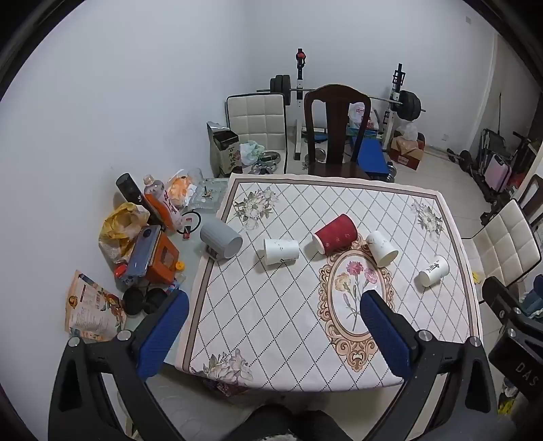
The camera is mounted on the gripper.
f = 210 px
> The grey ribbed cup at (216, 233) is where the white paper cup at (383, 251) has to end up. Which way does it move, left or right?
left
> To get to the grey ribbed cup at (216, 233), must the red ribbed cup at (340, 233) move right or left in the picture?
left
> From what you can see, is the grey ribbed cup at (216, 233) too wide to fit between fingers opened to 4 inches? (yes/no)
no
